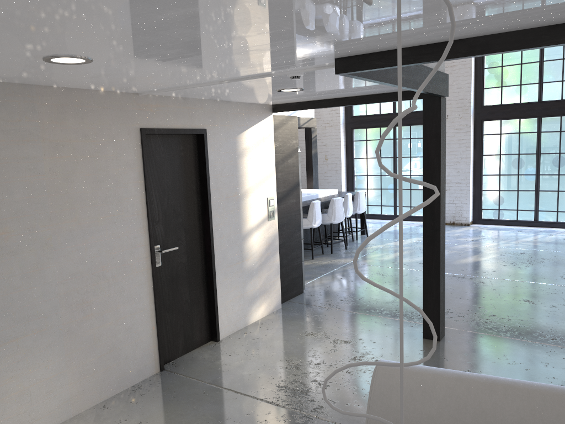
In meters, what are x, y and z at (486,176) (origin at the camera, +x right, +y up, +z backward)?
(4.36, 0.92, -10.46)

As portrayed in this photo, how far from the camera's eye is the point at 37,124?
315 cm

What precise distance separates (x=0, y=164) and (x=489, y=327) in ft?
14.3

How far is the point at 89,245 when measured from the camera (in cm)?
351

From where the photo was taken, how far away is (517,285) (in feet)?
20.0

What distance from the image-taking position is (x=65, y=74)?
110 inches

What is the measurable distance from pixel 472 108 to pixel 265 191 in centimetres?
672

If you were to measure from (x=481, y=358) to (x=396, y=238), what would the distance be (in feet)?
17.7

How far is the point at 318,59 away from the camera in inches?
104

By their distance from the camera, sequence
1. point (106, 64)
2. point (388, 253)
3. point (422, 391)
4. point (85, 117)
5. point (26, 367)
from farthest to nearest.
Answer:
point (388, 253) → point (85, 117) → point (26, 367) → point (106, 64) → point (422, 391)

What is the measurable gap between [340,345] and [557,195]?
7.42m

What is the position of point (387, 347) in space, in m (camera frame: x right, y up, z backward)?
(0.95, -1.15, -4.41)

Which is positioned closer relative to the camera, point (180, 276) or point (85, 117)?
point (85, 117)

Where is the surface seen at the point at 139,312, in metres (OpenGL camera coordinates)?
(-1.15, -0.74, -3.91)

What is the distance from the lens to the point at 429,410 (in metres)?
2.12

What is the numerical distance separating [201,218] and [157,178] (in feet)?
2.10

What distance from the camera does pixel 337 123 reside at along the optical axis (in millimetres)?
11872

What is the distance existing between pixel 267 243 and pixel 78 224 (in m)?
2.31

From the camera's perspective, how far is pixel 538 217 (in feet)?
32.8

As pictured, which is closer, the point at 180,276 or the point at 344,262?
the point at 180,276

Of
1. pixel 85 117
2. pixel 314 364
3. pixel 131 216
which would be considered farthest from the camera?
pixel 314 364

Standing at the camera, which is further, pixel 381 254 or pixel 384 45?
pixel 381 254

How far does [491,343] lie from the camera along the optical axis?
440cm
